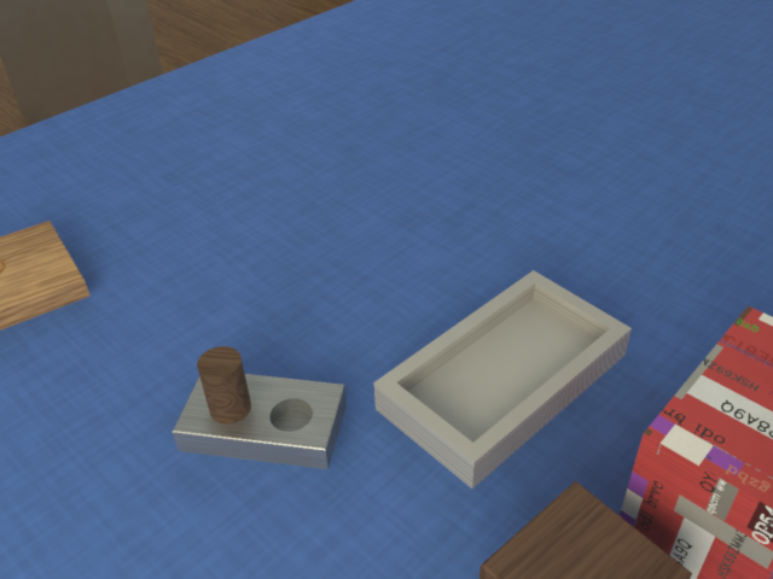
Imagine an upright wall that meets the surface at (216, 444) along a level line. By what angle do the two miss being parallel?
approx. 0°
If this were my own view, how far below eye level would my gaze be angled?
approx. 41°
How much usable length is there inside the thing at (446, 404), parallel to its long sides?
approx. 10.1 cm
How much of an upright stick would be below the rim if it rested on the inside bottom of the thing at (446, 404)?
approx. 1.2 cm
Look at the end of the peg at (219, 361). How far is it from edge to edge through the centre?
approx. 1.9 cm
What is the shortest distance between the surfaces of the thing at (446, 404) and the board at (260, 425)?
approx. 1.4 cm
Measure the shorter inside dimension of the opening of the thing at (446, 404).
approx. 4.9 cm
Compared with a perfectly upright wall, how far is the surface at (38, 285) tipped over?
approx. 90°
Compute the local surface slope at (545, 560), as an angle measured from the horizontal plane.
approx. 0°
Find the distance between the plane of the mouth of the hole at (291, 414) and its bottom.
approx. 0.9 cm
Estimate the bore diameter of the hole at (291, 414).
approx. 1.9 cm
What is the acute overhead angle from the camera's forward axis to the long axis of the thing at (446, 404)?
approx. 49°
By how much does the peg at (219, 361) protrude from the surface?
approx. 3.1 cm
